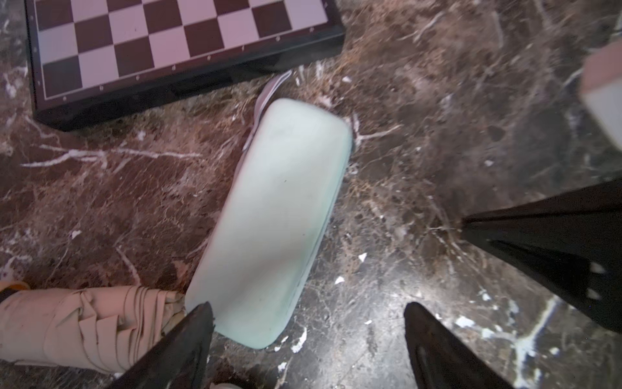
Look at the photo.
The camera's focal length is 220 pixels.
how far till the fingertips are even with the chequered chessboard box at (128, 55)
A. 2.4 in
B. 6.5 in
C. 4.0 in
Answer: B. 6.5 in
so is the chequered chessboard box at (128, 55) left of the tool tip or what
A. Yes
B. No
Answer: A. Yes
